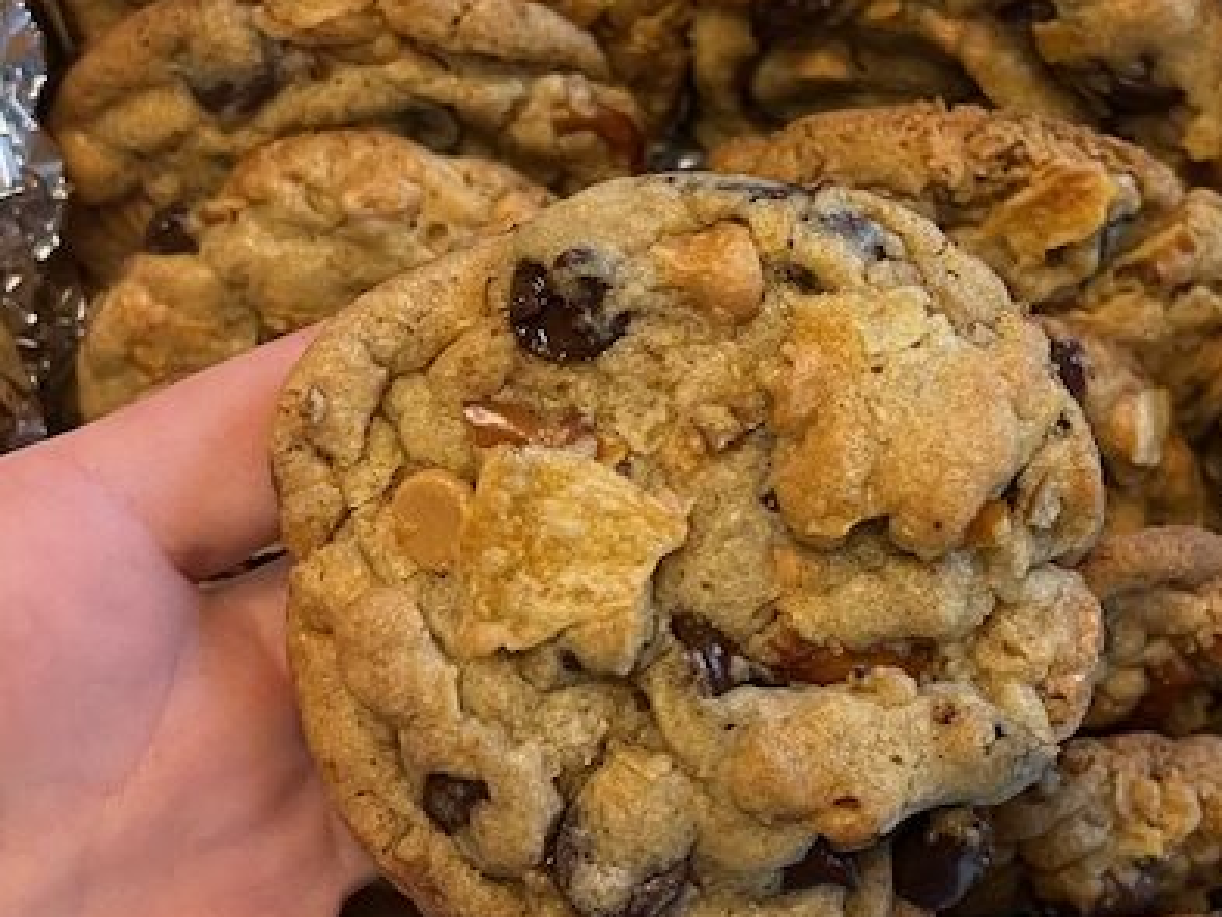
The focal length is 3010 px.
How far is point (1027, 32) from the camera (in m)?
0.386
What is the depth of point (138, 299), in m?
0.373
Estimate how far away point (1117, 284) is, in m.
0.379
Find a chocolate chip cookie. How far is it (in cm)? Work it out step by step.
Position in the image: (685, 573)
Edge pixels: (368, 847), (1002, 293)
Size in pixels = √((1002 − 368)² + (847 − 293)²) = 842 px
Physical size ≈ 9.0 cm
Distance from the camera = focal length × physical size ÷ size in pixels = 3010 × 9.0 ÷ 842 = 32.2 cm
